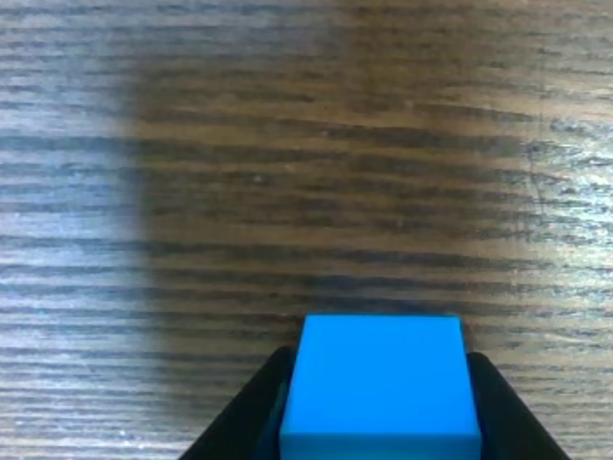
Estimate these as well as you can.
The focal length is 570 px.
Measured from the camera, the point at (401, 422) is 71 millimetres away.
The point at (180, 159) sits 87 millimetres from the camera.
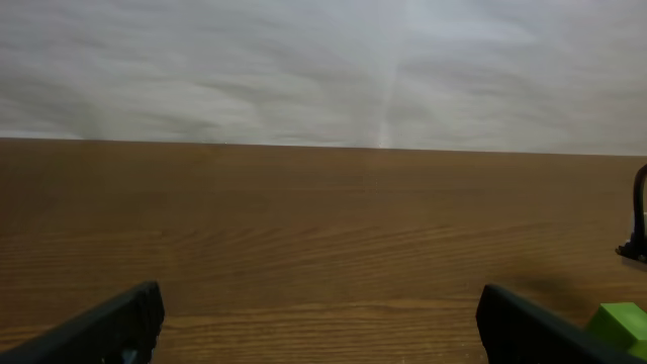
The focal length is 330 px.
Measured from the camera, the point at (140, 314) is 89 millimetres away.
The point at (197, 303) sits 306 millimetres from the camera.
